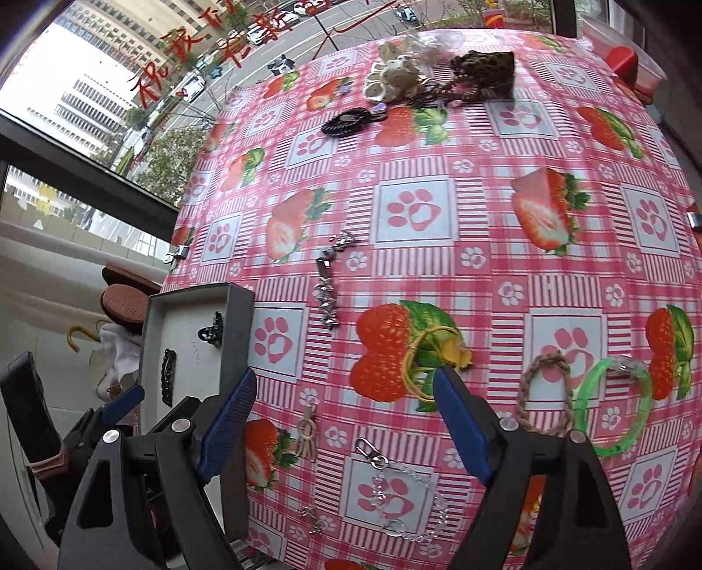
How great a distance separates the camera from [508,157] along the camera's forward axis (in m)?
0.20

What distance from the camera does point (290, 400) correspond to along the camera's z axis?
23.1 cm

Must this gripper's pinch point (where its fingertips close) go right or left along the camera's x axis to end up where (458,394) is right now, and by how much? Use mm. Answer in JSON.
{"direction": "right", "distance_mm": 41}

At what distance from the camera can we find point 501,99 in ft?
0.69

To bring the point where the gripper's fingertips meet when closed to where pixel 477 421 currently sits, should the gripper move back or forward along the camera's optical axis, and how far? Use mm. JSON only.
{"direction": "back", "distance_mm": 56}

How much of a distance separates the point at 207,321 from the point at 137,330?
1.399 feet

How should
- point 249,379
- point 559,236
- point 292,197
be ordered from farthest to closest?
point 292,197 > point 559,236 > point 249,379

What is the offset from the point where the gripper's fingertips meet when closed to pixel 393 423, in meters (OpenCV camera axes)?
(0.037, 0.058, 0.060)

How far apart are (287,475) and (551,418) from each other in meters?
0.23

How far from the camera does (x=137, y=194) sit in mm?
595

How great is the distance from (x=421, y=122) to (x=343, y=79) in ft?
0.66

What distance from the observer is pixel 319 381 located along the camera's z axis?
22.5 centimetres

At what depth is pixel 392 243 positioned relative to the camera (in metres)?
0.23

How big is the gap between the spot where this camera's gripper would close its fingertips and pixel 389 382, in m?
0.08

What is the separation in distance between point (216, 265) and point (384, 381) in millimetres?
261

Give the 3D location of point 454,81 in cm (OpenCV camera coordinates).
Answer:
(13.1, -25.9, 22.2)

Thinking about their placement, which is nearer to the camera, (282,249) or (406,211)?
(406,211)

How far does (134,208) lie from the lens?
0.59 m

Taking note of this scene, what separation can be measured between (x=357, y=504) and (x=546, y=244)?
265 millimetres

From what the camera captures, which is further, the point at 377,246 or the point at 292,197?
the point at 292,197

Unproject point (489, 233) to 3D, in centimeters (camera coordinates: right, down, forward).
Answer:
(11.8, -5.4, 19.2)

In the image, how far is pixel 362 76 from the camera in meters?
0.32

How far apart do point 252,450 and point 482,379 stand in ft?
0.75

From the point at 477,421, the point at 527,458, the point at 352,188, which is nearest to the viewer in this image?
the point at 527,458

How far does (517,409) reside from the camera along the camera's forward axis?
15.1 centimetres

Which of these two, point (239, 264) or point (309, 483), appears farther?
point (239, 264)

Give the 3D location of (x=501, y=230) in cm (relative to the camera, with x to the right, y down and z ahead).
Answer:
(12.8, -5.6, 18.7)
